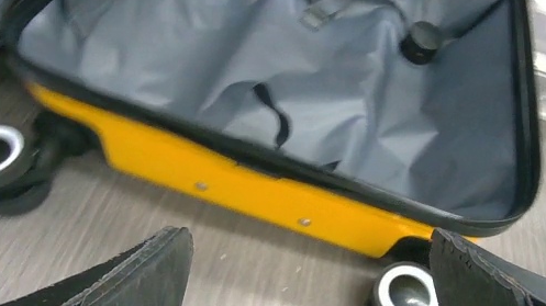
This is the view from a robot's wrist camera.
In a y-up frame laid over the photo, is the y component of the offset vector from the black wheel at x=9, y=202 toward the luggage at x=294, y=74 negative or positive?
Positive.
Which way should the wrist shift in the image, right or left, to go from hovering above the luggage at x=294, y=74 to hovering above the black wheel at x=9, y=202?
Left.
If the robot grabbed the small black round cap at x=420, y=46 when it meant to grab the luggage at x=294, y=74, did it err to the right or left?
Right.
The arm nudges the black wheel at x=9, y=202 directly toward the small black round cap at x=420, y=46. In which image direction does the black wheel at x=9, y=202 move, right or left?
Right.
